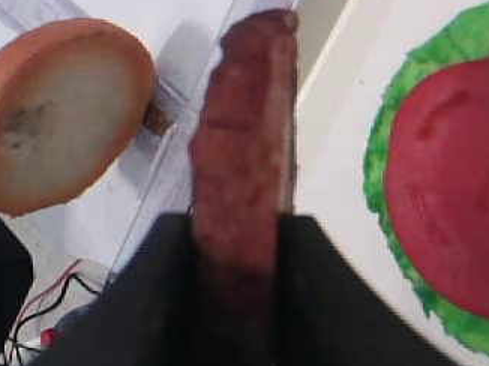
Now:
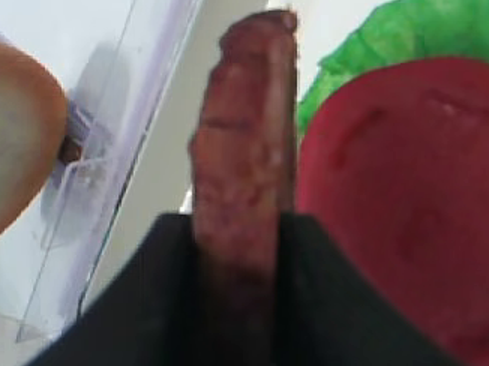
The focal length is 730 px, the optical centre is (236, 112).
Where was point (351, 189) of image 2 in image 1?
[437, 157]
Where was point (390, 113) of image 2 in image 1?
[475, 97]
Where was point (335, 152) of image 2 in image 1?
[424, 126]
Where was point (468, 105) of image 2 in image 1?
out of view
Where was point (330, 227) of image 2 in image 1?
[417, 186]
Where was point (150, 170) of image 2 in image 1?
hidden
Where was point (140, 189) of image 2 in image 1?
hidden
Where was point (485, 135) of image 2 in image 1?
out of view
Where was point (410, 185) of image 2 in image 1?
out of view
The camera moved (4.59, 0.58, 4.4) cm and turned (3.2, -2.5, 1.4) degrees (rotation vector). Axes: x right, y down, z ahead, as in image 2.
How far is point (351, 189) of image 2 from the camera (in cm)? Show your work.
In image 1: (437, 157)
Lens distortion: small
Corrected for the turn = (437, 157) rotated by (-3.2, 2.5, -1.4) degrees = (474, 194)
Shift in x = 474 - 351 = 123 px
Pixels from centre = 474 - 236 = 238 px
Depth = (focal length × move right - pixels from centre × move ahead) / shift = (730 × 4.59 - 238 × 4.4) / 123 = (3350.7 - 1047.2) / 123 = 2303.5 / 123 = 18.7 cm
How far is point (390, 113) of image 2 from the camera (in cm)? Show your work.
In image 1: (475, 97)
Lens distortion: small
Corrected for the turn = (475, 97) rotated by (-3.2, 2.5, -1.4) degrees = (511, 132)
Shift in x = 511 - 390 = 121 px
Pixels from centre = 511 - 236 = 275 px
Depth = (focal length × move right - pixels from centre × move ahead) / shift = (730 × 4.59 - 275 × 4.4) / 121 = (3350.7 - 1210) / 121 = 2140.7 / 121 = 17.7 cm
